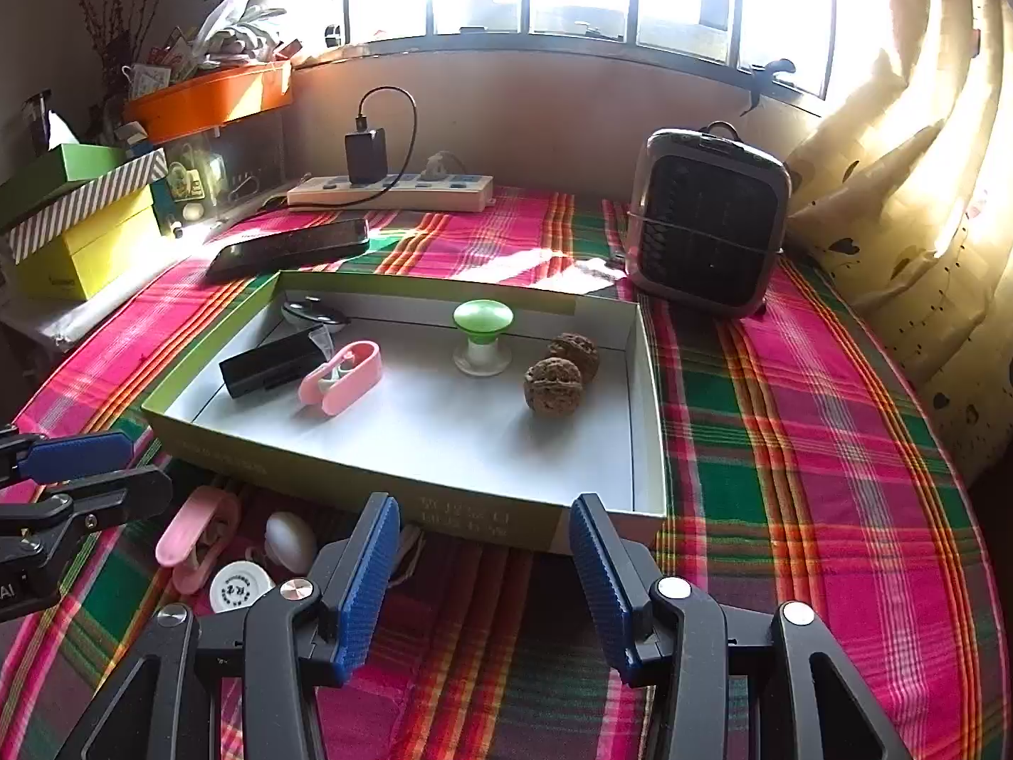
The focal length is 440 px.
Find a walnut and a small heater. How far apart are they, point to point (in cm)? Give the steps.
Walnut: at (552, 387), depth ≈ 20.5 cm
Small heater: at (710, 200), depth ≈ 25.3 cm
Difference across the image ≈ 18.1 cm
Depth difference = 25.3 − 20.5 = 4.8 cm
Distance = √(difference across the image² + depth difference²) = √(18.1² + 4.8²) = 18.7 cm
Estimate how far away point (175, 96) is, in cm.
38.5
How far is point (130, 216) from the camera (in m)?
0.39
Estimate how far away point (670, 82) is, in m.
0.41
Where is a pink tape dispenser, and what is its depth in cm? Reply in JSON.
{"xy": [204, 525], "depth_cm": 14.8}
